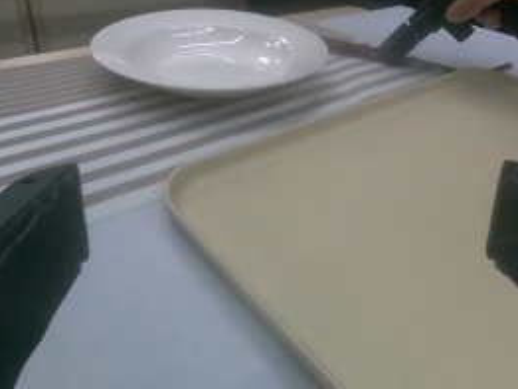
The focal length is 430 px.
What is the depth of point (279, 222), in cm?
24.0
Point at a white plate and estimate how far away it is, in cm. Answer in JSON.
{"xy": [200, 52], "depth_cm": 44.7}
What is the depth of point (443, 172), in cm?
29.0
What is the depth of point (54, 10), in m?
1.422
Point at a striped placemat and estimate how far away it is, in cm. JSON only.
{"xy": [26, 117], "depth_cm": 32.8}
